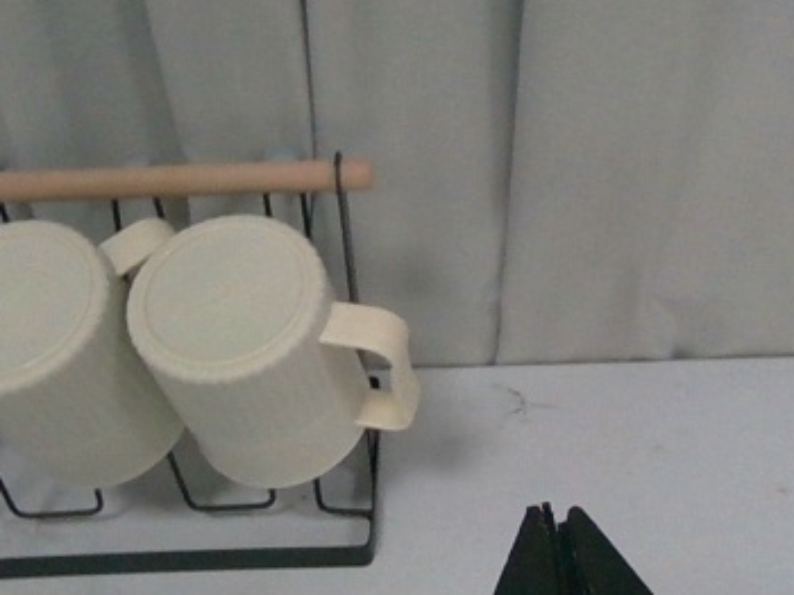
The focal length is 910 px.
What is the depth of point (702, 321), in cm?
53.6
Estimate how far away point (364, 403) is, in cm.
39.3
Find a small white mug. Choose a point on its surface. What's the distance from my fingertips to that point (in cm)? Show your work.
Where the fingertips would meet: at (516, 525), depth ≈ 10.0 cm
Small white mug: at (241, 328), depth ≈ 32.8 cm
Forward = object depth - fingertip depth = 32.8 - 10.0 = 22.8 cm
Right of the fingertips ≈ -8.2 cm
Down from the fingertips ≈ -2.0 cm
Distance = √(forward² + right² + down²) = √(22.8² + (-8.2)² + (-2.0)²) = 24.3 cm
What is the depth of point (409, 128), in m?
0.437
